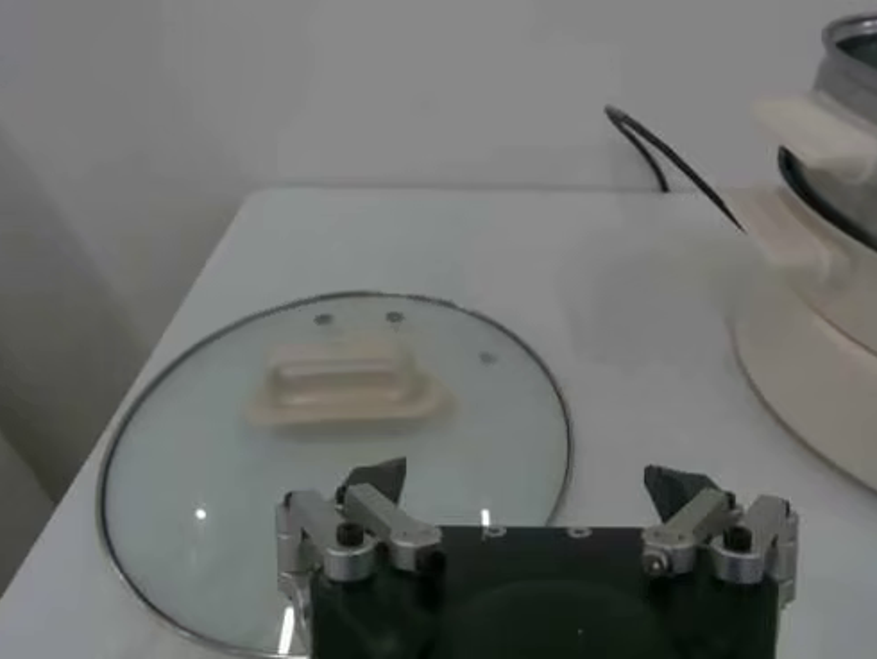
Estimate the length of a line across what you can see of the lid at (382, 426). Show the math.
Actual size ~ 28.0 cm
Opposite edges: (113, 559), (531, 353)
Size in pixels = sqrt((531 - 113)**2 + (559 - 353)**2) = 466 px
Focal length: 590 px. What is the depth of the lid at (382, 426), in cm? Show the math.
Depth = focal length * actual size / size in pixels = 590 * 28.0 / 466 = 35.5 cm
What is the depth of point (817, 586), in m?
0.314
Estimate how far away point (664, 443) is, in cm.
38.6
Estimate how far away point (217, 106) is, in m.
0.578
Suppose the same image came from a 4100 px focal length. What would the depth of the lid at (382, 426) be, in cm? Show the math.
Depth = focal length * actual size / size in pixels = 4100 * 28.0 / 466 = 246.4 cm
